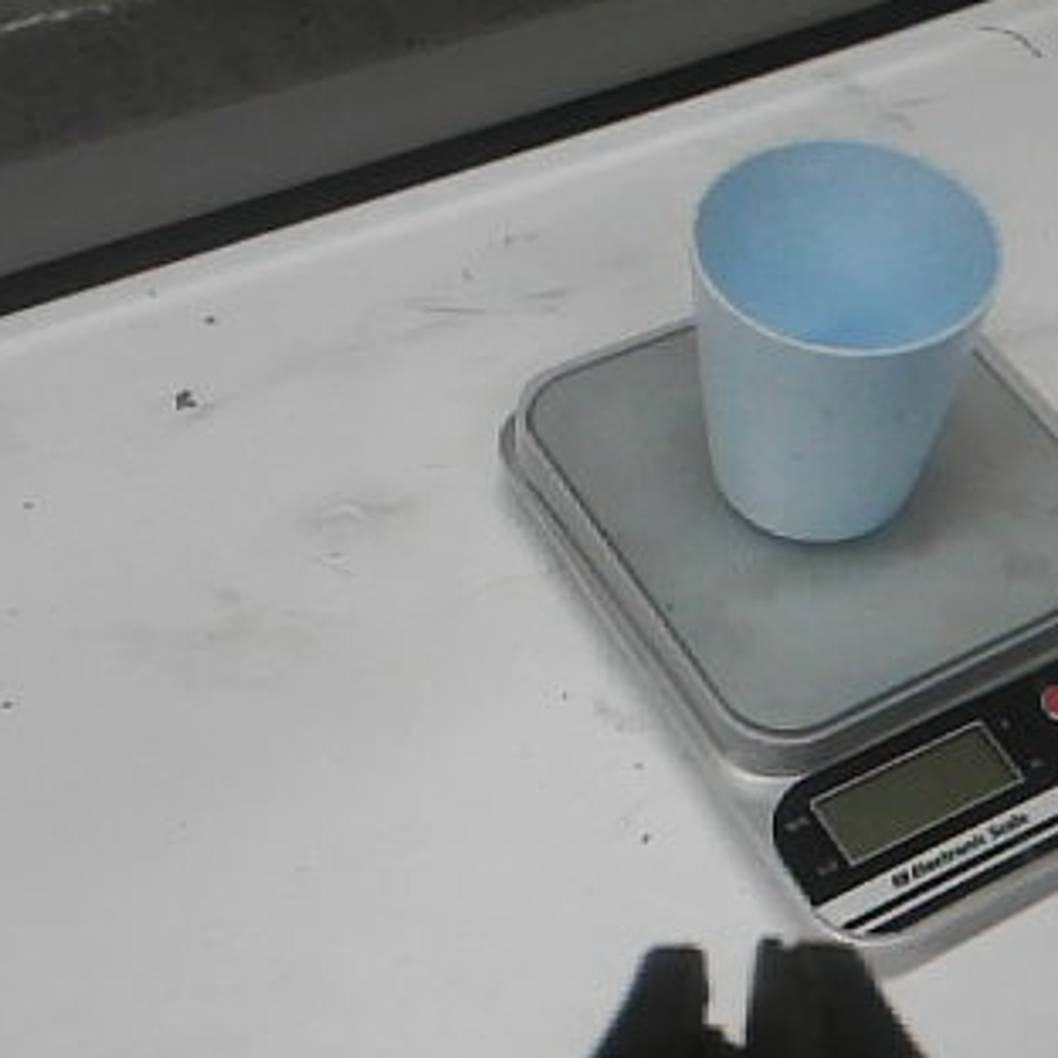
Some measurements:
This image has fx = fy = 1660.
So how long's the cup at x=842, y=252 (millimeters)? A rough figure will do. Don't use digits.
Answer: ninety-eight millimetres
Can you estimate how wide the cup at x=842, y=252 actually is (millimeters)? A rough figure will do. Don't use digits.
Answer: sixty-four millimetres
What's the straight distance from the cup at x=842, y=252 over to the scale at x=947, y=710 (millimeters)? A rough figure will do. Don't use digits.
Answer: one hundred twenty-two millimetres
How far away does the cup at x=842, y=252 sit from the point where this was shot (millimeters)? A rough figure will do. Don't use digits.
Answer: four hundred thirty-three millimetres
